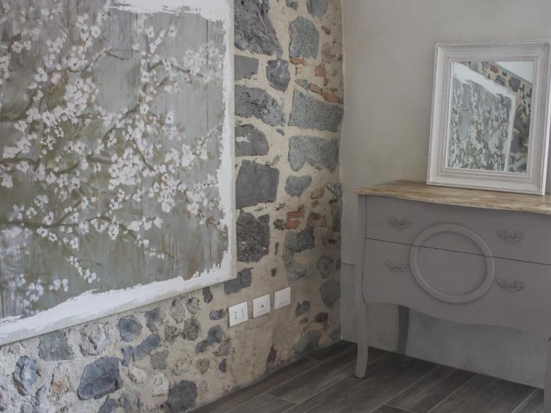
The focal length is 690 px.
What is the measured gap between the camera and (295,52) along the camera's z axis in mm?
3324

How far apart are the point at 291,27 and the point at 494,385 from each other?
1.94 meters

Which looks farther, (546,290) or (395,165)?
(395,165)

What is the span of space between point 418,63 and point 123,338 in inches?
74.8

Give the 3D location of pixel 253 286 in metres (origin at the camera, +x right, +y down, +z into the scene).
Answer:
(-0.10, 0.38, 3.25)

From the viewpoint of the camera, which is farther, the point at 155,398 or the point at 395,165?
the point at 395,165

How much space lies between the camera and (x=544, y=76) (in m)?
2.96

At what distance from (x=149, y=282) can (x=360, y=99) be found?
5.07 feet

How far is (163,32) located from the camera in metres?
2.68

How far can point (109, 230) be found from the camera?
258cm

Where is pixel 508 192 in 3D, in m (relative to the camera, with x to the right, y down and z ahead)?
(1.04, -0.06, 3.05)

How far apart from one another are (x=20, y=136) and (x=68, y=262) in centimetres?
47

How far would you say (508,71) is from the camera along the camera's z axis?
10.0 feet

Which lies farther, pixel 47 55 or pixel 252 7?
pixel 252 7

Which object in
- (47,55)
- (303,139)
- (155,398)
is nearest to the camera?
(47,55)

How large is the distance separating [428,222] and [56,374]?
5.23 feet

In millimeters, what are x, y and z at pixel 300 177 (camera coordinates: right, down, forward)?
(124, -143, 3454)

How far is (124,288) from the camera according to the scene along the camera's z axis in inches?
105

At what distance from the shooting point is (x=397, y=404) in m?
3.05

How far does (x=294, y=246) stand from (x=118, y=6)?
1490 millimetres

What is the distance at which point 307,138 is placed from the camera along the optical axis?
3457 millimetres

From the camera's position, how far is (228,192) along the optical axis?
9.93ft

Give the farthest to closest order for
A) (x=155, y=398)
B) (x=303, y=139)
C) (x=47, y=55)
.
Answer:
1. (x=303, y=139)
2. (x=155, y=398)
3. (x=47, y=55)
